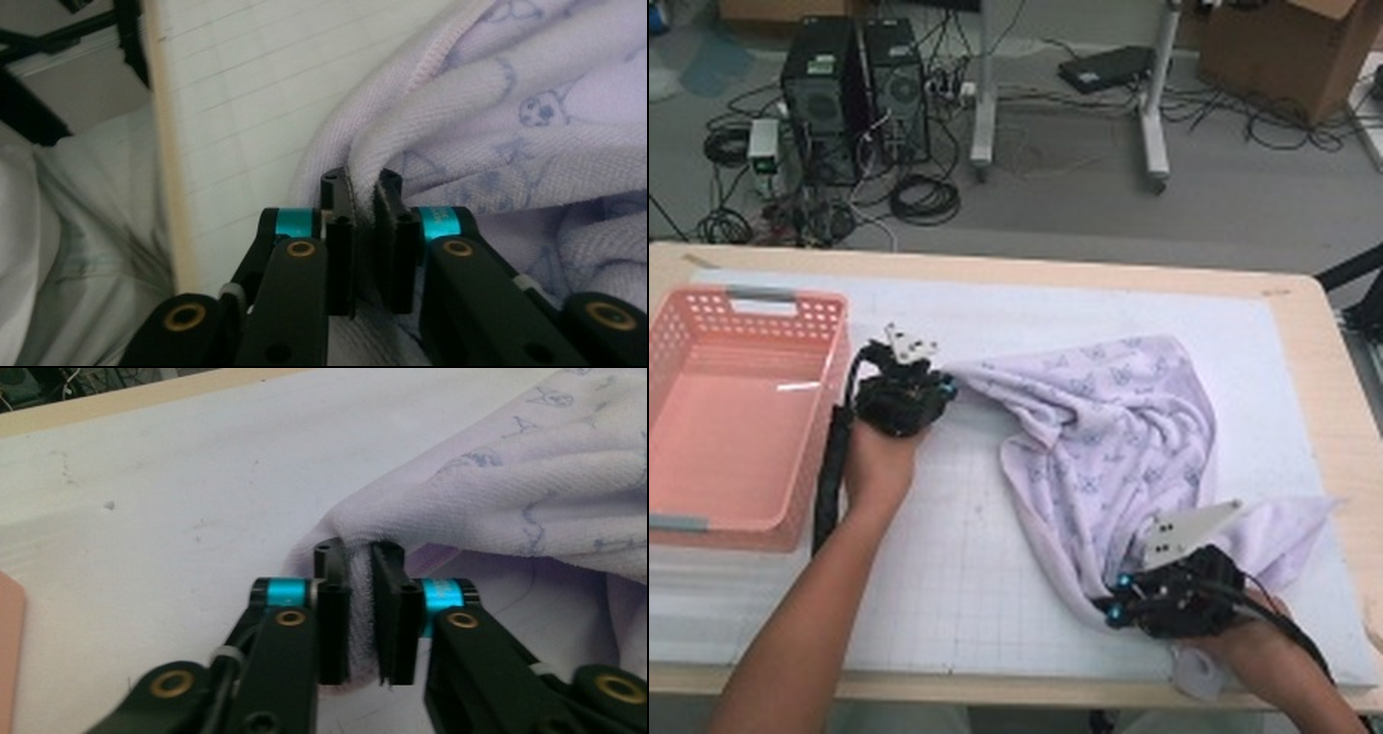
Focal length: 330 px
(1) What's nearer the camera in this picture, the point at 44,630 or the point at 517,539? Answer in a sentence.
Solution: The point at 517,539 is nearer.
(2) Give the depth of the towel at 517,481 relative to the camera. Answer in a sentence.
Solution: I'd say 11.2 cm.
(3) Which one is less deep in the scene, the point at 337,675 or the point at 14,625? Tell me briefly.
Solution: Looks like the point at 337,675.
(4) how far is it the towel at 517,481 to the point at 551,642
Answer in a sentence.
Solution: It comes to 7.3 cm.
